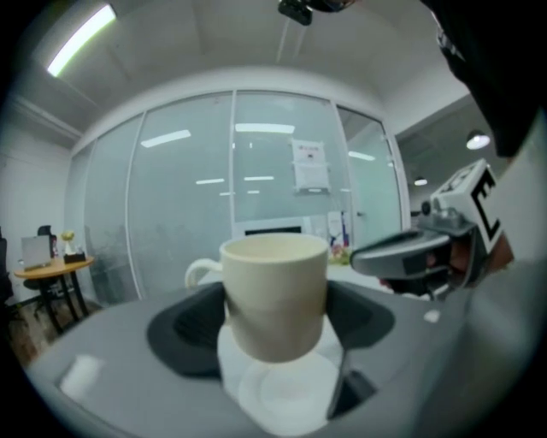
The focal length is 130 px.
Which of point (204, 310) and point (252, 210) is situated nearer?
point (204, 310)

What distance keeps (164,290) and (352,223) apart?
5.742ft

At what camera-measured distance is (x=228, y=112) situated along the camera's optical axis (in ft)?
3.088

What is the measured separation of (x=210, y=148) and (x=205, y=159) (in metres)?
0.106

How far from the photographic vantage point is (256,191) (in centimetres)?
96.5

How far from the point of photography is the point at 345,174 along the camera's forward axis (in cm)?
108.4

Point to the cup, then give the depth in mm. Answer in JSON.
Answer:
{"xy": [275, 295], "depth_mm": 57}

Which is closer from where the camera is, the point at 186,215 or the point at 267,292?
the point at 267,292

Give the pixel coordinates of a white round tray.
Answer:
(286, 398)

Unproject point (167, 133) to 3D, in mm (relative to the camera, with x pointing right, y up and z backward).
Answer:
(-986, 799, -857)

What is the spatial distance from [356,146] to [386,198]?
2.395 feet

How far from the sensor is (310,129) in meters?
1.052

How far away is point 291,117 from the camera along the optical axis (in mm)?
1028

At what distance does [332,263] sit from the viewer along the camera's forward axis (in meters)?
0.600

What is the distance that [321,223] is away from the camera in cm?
57.2

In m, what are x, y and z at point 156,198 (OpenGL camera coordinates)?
(-0.976, 0.174, -0.845)

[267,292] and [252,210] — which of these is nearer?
[267,292]

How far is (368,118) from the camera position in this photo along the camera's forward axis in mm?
1242

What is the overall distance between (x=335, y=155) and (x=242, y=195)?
0.937m
